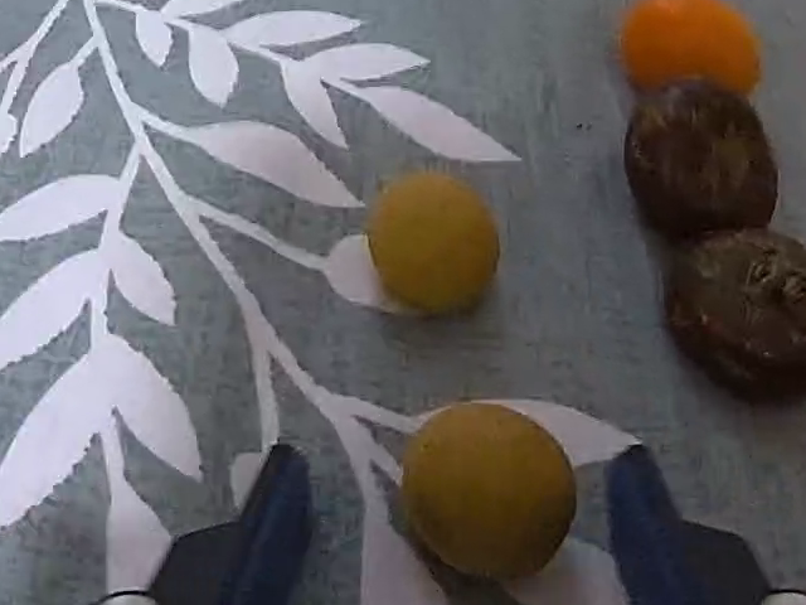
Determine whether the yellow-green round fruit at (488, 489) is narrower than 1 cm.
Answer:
no
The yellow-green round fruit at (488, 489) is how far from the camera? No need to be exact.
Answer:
around 4 in
